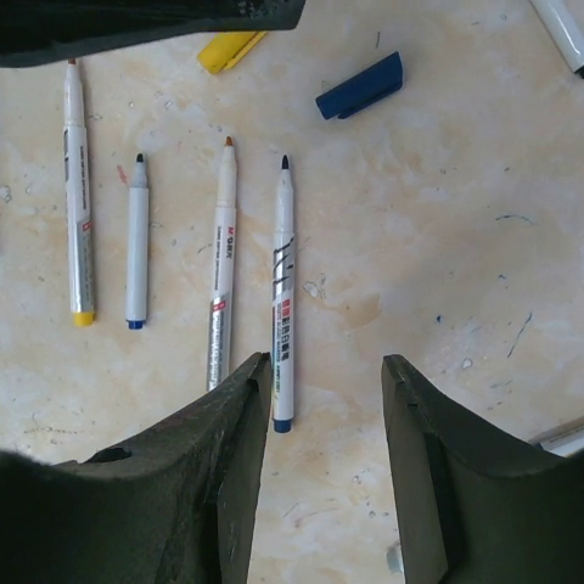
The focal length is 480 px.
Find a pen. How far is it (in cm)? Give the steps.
Pixel: (285, 194)
Edge pixels: (281, 432), (285, 156)
Apparent span = sqrt((285 - 281)^2 + (432 - 156)^2) = 276 px
Physical span ≈ 13.5 cm
Distance from the camera = focal length * physical span / apparent span = 480 * 13.5 / 276 = 23.5 cm
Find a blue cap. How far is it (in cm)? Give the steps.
Pixel: (380, 79)
Edge pixels: (323, 114), (402, 68)
Apparent span = sqrt((402 - 323)^2 + (114 - 68)^2) = 91 px
Physical span ≈ 4.0 cm
Distance from the camera = focal length * physical span / apparent span = 480 * 4.0 / 91 = 21.1 cm
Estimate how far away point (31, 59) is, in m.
0.093
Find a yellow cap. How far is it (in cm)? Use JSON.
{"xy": [228, 48], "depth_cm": 21.7}
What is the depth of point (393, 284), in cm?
23.2
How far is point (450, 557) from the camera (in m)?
0.067
